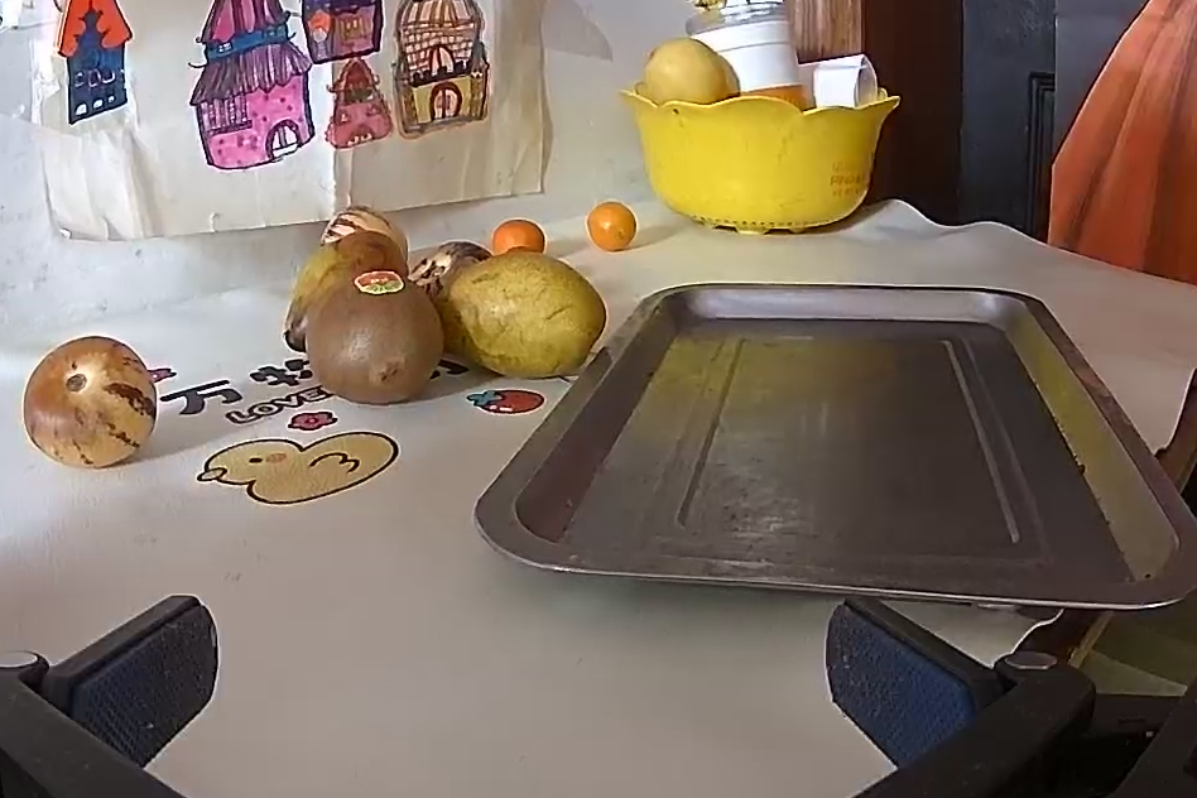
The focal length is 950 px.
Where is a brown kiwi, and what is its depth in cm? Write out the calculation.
Location: (373, 331)
Opposite edges: (307, 337), (442, 337)
Size in pixels = 442 − 307 = 135 px
Real size ≈ 5.6 cm
Depth = focal length × real size / size in pixels = 950 × 5.6 / 135 = 39.4 cm
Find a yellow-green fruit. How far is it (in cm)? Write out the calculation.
Location: (520, 313)
Opposite edges: (524, 251), (524, 378)
Size in pixels = 378 − 251 = 127 px
Real size ≈ 5.3 cm
Depth = focal length × real size / size in pixels = 950 × 5.3 / 127 = 39.6 cm
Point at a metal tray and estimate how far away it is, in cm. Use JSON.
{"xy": [927, 445], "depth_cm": 31.8}
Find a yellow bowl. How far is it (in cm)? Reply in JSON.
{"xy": [751, 159], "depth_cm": 62.2}
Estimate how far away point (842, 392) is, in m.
0.372
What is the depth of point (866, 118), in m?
0.616
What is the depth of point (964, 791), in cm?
6.3
